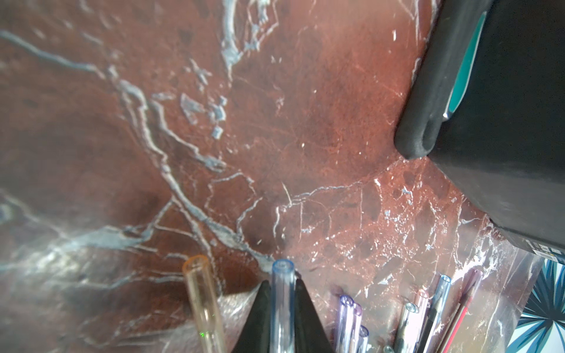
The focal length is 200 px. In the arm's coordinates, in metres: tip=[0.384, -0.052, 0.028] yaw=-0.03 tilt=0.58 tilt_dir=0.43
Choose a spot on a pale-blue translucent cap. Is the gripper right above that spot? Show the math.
Pale-blue translucent cap: at (282, 300)
Going straight down, the gripper lands at: (282, 287)
Gap right in the picture ≈ -0.001 m
Gap up in the picture ≈ -0.004 m
Picture right, in the arm's axes = (cos(yaw), sin(yaw)) = (cos(-0.03), sin(-0.03)) = (1.000, -0.030)
Picture up, in the arm's axes = (-sin(yaw), cos(yaw)) = (0.030, 1.000)
Move = gap right × picture right + gap up × picture up = -0.001 × (1.000, -0.030) + (-0.004) × (0.030, 1.000) = (-0.001, -0.004) m
Goal = tip + move = (0.384, -0.052) + (-0.001, -0.004) = (0.383, -0.056) m
Length of the move = √((-0.001)² + (-0.004)²) = 0.004 m
Lined up (within 0.02 m)? 0.004 < 0.02, so yes
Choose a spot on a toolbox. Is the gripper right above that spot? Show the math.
Toolbox: at (504, 137)
Going straight down, the gripper lands at: (282, 287)
Gap right in the picture ≈ 0.125 m
Gap up in the picture ≈ 0.066 m
Picture right, in the arm's axes = (cos(yaw), sin(yaw)) = (cos(-0.03), sin(-0.03)) = (1.000, -0.030)
Picture up, in the arm's axes = (-sin(yaw), cos(yaw)) = (0.030, 1.000)
Move = gap right × picture right + gap up × picture up = 0.125 × (1.000, -0.030) + 0.066 × (0.030, 1.000) = (0.127, 0.062) m
Goal = tip + move = (0.384, -0.052) + (0.127, 0.062) = (0.511, 0.010) m
Length of the move = √(0.127² + 0.062²) = 0.141 m
Lined up (within 0.02 m)? 0.141 ≥ 0.02, so no
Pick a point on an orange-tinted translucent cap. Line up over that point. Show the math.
Orange-tinted translucent cap: at (200, 300)
Going straight down, the gripper lands at: (282, 287)
Gap right in the picture ≈ -0.035 m
Gap up in the picture ≈ 0.005 m (as if seen from straight overhead; perspective puts the point's pixel below the landing spot)
Picture right, in the arm's axes = (cos(yaw), sin(yaw)) = (cos(-0.03), sin(-0.03)) = (1.000, -0.030)
Picture up, in the arm's axes = (-sin(yaw), cos(yaw)) = (0.030, 1.000)
Move = gap right × picture right + gap up × picture up = -0.035 × (1.000, -0.030) + 0.005 × (0.030, 1.000) = (-0.035, 0.006) m
Goal = tip + move = (0.384, -0.052) + (-0.035, 0.006) = (0.349, -0.046) m
Length of the move = √((-0.035)² + 0.006²) = 0.036 m
Lined up before the move (within 0.02 m)? 0.036 ≥ 0.02, so no
